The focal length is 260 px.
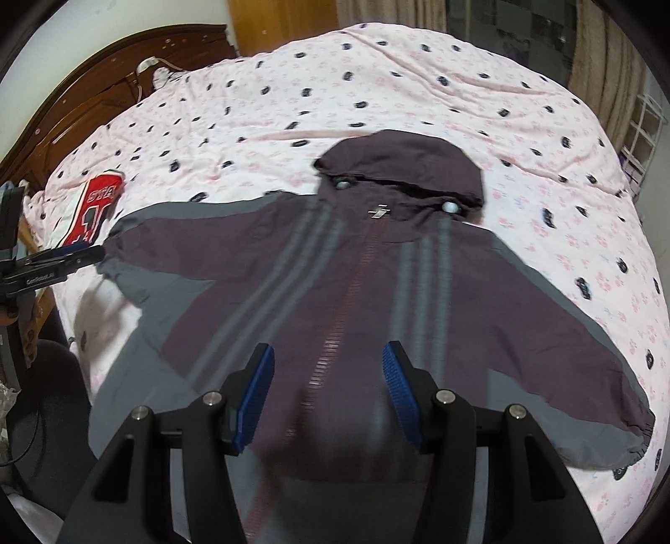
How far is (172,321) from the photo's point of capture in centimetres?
20.2

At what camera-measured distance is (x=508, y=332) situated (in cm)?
17.7

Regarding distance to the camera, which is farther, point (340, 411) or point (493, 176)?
point (493, 176)

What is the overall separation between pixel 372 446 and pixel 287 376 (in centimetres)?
7.9

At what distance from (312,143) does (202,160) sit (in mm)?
223

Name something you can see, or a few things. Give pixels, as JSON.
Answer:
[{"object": "dark wooden headboard", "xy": [105, 84]}]

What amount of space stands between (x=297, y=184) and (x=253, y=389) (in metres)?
0.314

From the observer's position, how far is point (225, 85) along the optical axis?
0.638 metres

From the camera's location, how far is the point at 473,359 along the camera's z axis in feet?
0.568

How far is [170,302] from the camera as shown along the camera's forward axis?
21.8 cm

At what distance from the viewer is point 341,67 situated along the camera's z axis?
53.9 cm

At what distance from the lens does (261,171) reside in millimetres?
379

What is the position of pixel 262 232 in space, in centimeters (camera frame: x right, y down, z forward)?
(-7.2, -5.4, 27.4)

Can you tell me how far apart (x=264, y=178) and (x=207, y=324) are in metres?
0.256

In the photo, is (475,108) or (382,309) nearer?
(382,309)

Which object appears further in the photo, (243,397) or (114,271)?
(114,271)

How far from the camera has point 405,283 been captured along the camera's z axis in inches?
8.56

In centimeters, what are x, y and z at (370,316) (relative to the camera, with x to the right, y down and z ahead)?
(3.4, 2.8, 20.4)
